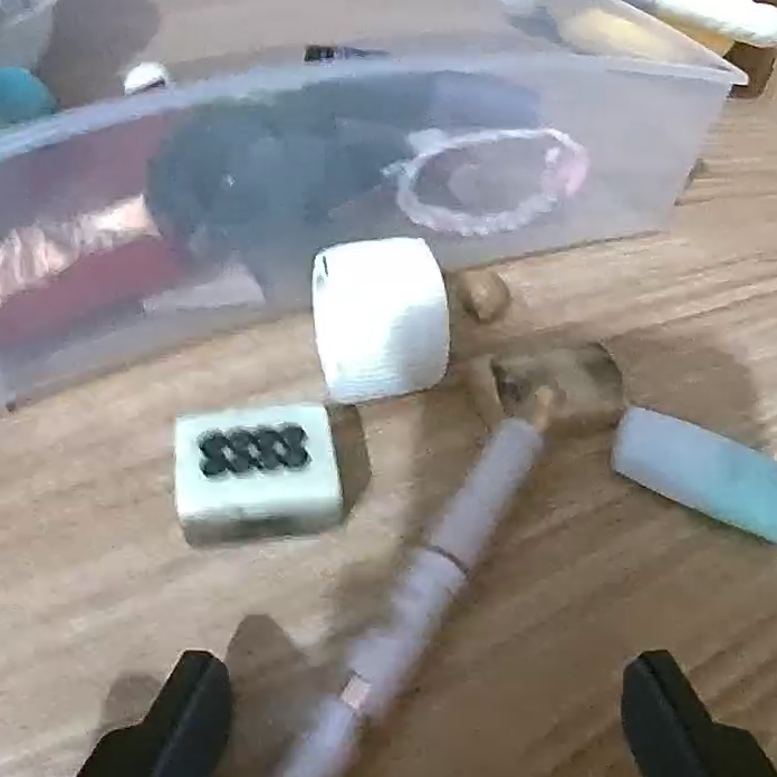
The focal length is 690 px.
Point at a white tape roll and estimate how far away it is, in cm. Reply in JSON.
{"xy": [380, 296], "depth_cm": 14.6}
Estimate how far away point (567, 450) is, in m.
0.17
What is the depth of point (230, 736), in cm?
12.2
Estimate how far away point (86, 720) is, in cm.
11.9
